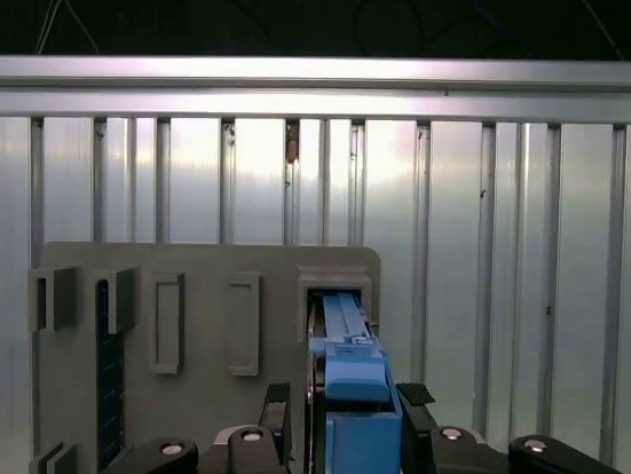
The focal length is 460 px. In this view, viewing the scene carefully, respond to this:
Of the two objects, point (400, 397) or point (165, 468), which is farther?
point (400, 397)

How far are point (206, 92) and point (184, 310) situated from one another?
13.3cm

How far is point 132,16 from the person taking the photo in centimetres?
105.9

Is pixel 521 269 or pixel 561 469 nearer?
pixel 561 469

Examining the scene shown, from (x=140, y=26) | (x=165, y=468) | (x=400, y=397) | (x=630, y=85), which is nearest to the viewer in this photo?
(x=165, y=468)

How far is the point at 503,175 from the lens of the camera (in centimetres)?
27.4

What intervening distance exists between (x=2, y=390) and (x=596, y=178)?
39.0 cm

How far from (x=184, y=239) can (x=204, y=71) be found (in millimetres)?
103

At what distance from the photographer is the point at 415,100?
272mm

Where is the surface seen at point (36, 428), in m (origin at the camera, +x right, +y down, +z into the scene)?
(-0.176, 0.121, 0.285)

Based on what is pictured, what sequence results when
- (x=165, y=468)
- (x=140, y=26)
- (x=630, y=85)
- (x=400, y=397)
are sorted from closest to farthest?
1. (x=165, y=468)
2. (x=400, y=397)
3. (x=630, y=85)
4. (x=140, y=26)

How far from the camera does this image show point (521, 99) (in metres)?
0.270

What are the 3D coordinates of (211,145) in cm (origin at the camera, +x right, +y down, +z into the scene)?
(-6.3, -5.5, 27.6)

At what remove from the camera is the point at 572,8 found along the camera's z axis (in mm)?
1041

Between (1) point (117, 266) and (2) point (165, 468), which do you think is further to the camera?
(1) point (117, 266)

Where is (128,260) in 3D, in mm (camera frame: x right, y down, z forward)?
(-111, 14, 271)

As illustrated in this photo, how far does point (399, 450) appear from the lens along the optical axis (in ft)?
0.400

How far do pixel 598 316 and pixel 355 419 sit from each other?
0.223 meters

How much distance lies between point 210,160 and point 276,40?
87.9 cm

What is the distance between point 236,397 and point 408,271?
128 millimetres

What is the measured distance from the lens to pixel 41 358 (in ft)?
0.908

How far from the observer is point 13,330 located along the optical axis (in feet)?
0.929

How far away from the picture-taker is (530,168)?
27.3 cm
